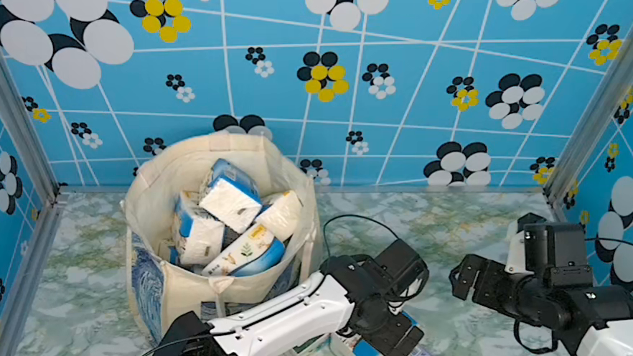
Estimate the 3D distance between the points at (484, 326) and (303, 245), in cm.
43.9
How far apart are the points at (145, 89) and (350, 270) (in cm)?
63.8
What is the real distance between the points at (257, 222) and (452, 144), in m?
0.546
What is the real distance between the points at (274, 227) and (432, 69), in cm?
46.1
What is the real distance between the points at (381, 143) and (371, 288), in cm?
61.9
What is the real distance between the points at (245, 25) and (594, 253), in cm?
86.4
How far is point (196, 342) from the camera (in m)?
0.569
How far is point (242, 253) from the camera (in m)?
0.834
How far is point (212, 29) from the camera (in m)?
0.973
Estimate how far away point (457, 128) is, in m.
1.143
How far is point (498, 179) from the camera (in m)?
1.251
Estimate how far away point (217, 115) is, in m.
1.123
